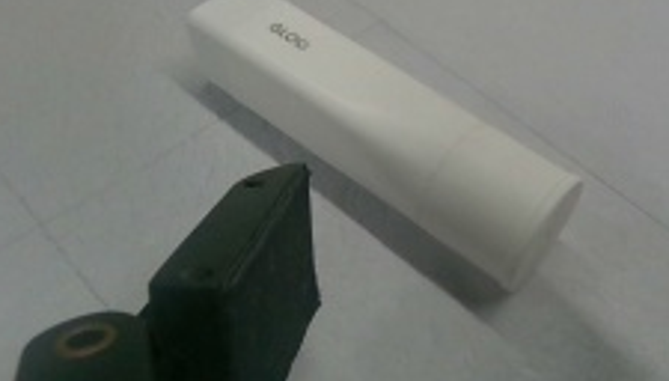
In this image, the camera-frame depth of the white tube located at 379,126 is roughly 12.4 cm.
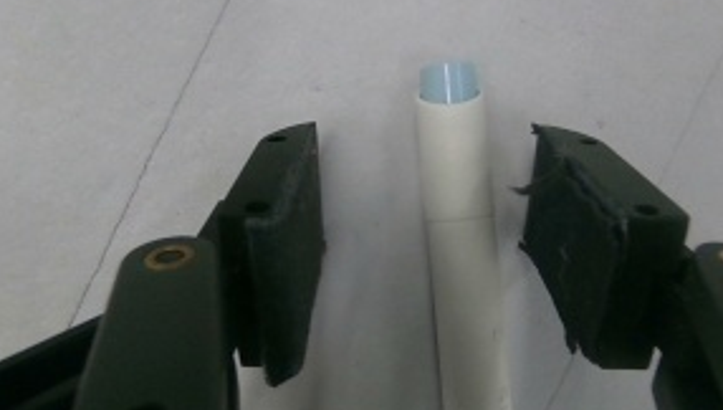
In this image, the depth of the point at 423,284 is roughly 10.7 cm.
